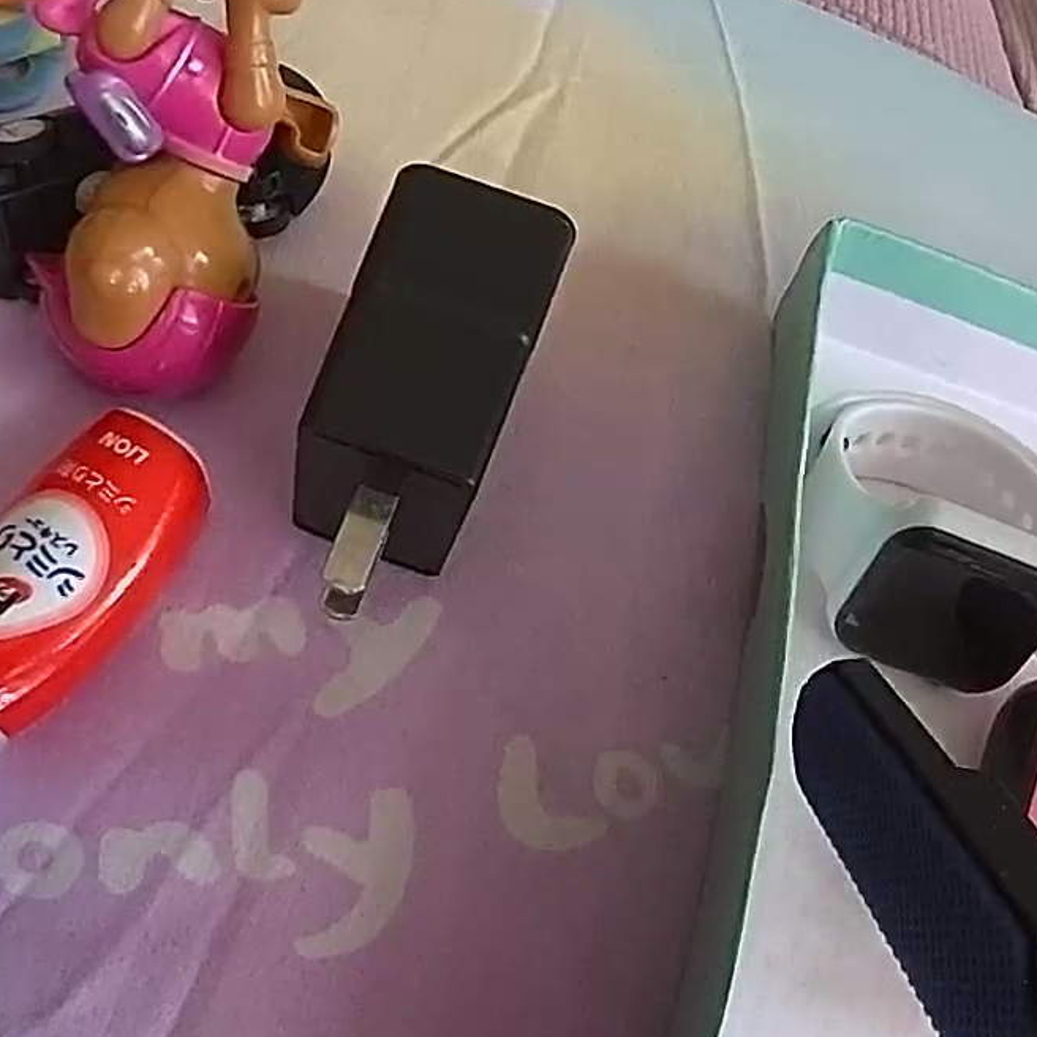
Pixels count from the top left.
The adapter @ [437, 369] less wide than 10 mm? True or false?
false
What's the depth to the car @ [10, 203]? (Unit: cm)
16.3 cm
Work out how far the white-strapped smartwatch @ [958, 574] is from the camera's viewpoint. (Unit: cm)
12.9 cm
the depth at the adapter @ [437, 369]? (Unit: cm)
13.6 cm
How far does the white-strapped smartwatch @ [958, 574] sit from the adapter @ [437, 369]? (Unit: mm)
88 mm
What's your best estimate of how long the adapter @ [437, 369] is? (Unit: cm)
6.9 cm
